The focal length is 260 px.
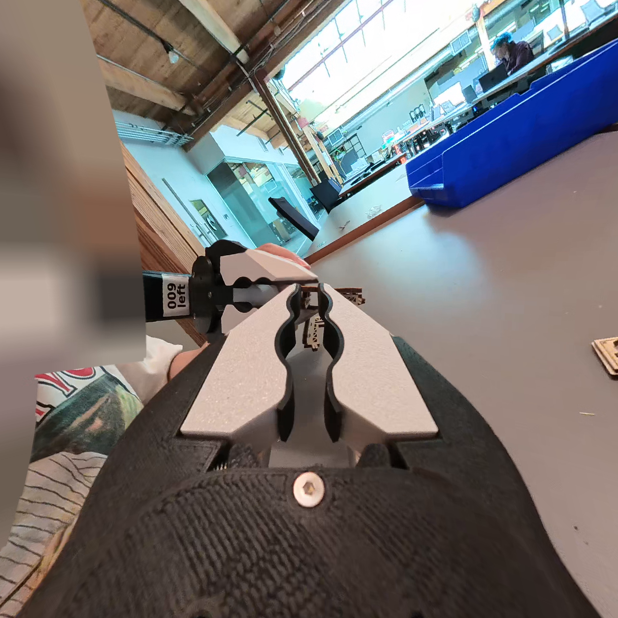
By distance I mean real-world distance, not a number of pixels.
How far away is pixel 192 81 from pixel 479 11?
5127 mm

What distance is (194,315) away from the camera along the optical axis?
0.255 m

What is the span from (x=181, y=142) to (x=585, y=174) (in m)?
5.672

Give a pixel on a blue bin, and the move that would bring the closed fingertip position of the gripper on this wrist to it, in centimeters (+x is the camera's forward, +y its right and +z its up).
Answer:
(518, 157), offset (26.3, 33.6, 22.8)

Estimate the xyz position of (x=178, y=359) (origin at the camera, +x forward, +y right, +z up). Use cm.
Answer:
(41.2, -20.8, -8.0)

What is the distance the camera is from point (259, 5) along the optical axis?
3.610 meters

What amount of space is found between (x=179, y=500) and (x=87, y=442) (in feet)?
0.944

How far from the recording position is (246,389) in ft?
0.243

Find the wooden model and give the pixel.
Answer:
(349, 296)

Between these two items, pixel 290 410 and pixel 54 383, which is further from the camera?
pixel 54 383

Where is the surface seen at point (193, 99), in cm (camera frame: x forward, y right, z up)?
(399.8, -177.9, 322.9)

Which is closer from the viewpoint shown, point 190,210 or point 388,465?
point 388,465

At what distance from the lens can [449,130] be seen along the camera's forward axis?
4.508 m

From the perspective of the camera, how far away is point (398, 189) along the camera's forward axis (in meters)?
0.886

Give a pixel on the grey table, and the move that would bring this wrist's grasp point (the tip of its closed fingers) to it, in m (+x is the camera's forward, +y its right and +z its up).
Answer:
[485,301], offset (0.081, 0.159, -0.008)

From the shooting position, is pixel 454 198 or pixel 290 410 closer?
pixel 290 410

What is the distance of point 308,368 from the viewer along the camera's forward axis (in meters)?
0.306

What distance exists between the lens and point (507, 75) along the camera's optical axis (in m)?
3.067

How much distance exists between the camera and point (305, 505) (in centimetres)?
4.8

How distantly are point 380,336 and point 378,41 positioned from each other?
23.441 feet
